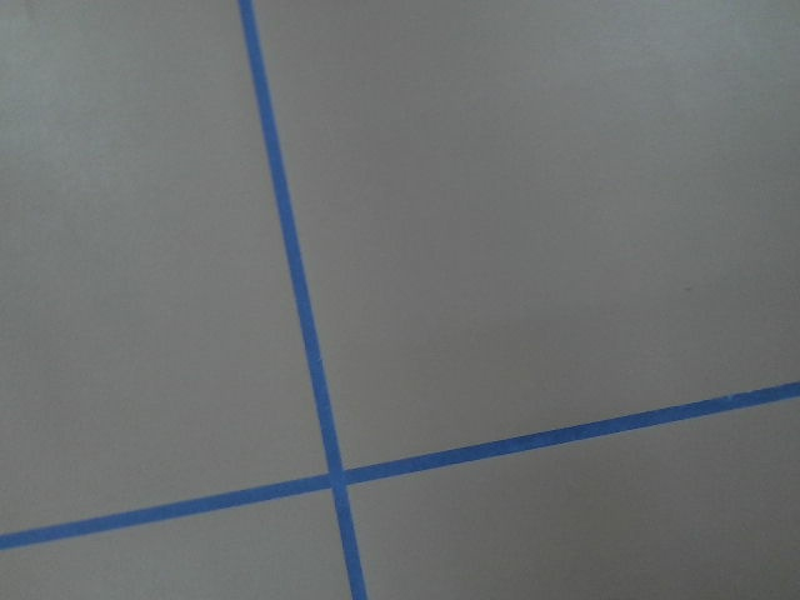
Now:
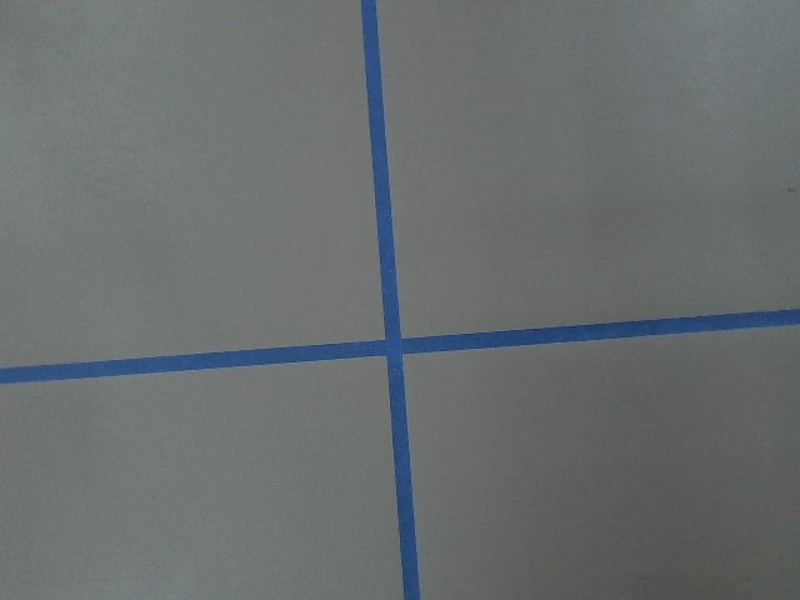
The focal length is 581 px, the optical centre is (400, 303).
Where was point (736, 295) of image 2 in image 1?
[650, 393]
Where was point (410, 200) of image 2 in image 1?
[338, 338]
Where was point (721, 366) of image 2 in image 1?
[644, 462]
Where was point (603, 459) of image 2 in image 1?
[544, 563]
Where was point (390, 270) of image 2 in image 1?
[326, 406]
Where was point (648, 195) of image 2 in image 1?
[558, 309]
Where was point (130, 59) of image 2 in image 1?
[59, 231]
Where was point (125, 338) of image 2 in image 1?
[81, 499]
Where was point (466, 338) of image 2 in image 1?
[405, 463]
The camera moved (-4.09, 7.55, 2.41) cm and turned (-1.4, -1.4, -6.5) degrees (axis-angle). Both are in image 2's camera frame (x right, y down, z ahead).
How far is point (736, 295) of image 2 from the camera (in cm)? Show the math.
Same point in image 1: (650, 393)
Lens distortion: small
With the camera's turn undone = (650, 393) rotated by (1.4, 1.4, 6.5) degrees = (655, 408)
Parallax in y = 408 - 295 = 113 px
Pixels from centre = 408 - 303 = 105 px
Depth = (focal length * move down - pixels from centre * move ahead) / parallax = (581 * 7.55 - 105 * 2.41) / 113 = (4386.55 - 253.05) / 113 = 4133.5 / 113 = 36.6 cm
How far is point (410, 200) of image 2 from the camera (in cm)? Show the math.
Same point in image 1: (338, 338)
Lens distortion: small
With the camera's turn undone = (338, 338) rotated by (1.4, 1.4, 6.5) degrees = (350, 317)
Parallax in y = 317 - 200 = 117 px
Pixels from centre = 317 - 303 = 14 px
Depth = (focal length * move down - pixels from centre * move ahead) / parallax = (581 * 7.55 - 14 * 2.41) / 117 = (4386.55 - 33.74) / 117 = 4352.81 / 117 = 37.2 cm
